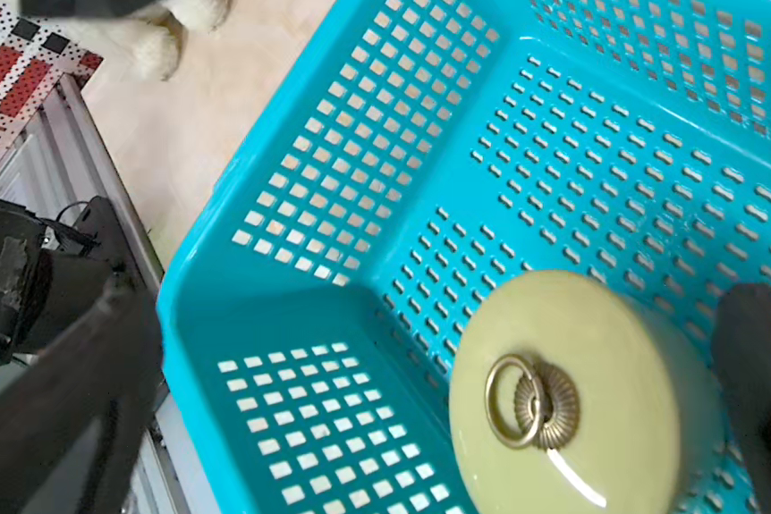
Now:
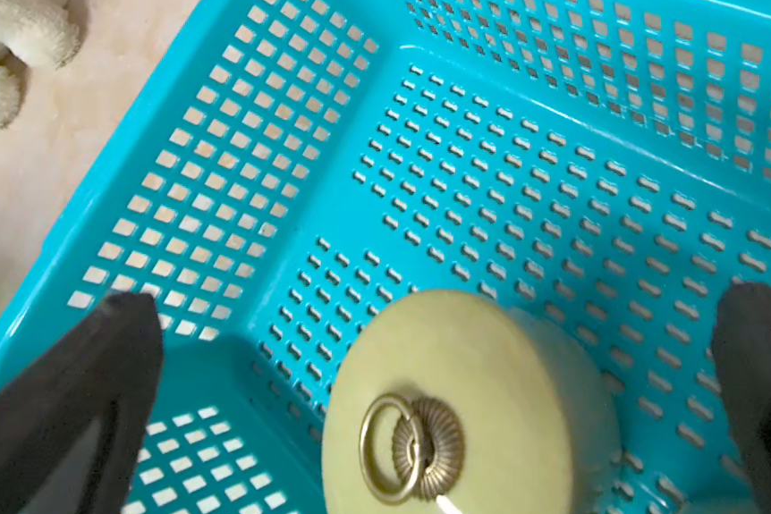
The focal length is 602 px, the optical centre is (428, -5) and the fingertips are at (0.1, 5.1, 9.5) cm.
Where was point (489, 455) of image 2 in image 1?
[601, 422]
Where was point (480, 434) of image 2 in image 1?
[594, 403]
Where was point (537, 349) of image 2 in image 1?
[648, 336]
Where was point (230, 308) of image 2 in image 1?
[359, 260]
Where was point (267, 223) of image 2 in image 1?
[394, 189]
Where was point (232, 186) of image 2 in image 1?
[366, 154]
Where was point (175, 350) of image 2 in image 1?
[313, 291]
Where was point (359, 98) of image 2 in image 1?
[479, 83]
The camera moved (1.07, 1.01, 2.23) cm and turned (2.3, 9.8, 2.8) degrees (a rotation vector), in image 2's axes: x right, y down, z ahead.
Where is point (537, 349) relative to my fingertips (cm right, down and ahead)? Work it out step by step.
Match in image 1: (648, 336)
Lens distortion: small
With the camera's turn undone = (648, 336) rotated by (-2.3, -9.8, -2.8) degrees = (557, 343)
Parallax in x = 557 − 537 = 20 px
Pixels from centre = 557 − 428 = 129 px
Depth = (focal length × move right − pixels from centre × move ahead) / parallax = (602 × 1.07 − 129 × 2.23) / 20 = (644.14 − 287.67) / 20 = 356.47 / 20 = 17.8 cm
Right of the camera ≈ 3.2 cm
Down from the camera ≈ 9.8 cm
From the fingertips = (right, down, depth) − fingertips = (3.2, 9.8, 17.8) − (0.1, 5.1, 9.5) = (3.1, 4.7, 8.3) cm
Between the fingers? no
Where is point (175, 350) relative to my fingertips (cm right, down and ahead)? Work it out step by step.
Match in image 1: (313, 291)
Lens distortion: small
With the camera's turn undone = (313, 291) rotated by (-2.3, -9.8, -2.8) degrees = (214, 345)
Parallax in x = 214 − 175 = 39 px
Pixels from centre = 214 − 428 = -214 px
Depth = (focal length × move right − pixels from centre × move ahead) / parallax = (602 × 1.07 − (-214) × 2.23) / 39 = (644.14 − (-477.22)) / 39 = 1121.36 / 39 = 28.8 cm
Right of the camera ≈ -12.1 cm
Down from the camera ≈ 15.9 cm
From the fingertips = (right, down, depth) − fingertips = (-12.1, 15.9, 28.8) − (0.1, 5.1, 9.5) = (-12.2, 10.8, 19.3) cm
Between the fingers? no
